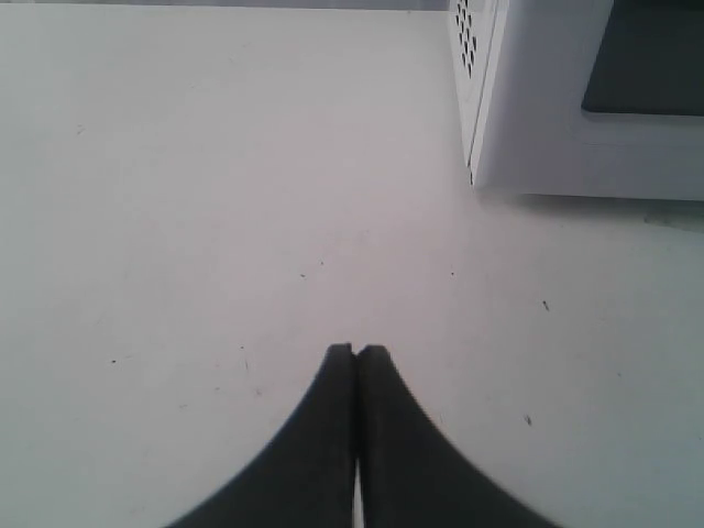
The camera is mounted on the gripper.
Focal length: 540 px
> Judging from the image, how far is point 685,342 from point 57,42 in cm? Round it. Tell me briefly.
My estimate is 62 cm.
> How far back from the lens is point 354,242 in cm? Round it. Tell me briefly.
Maybe 34 cm.
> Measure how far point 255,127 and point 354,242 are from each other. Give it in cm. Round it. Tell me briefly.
The distance is about 17 cm.
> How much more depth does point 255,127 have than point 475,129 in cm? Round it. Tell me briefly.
Point 255,127 sits 10 cm further back.
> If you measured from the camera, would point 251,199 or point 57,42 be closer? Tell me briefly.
I'd say point 251,199.
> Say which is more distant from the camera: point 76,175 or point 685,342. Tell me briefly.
It would be point 76,175.
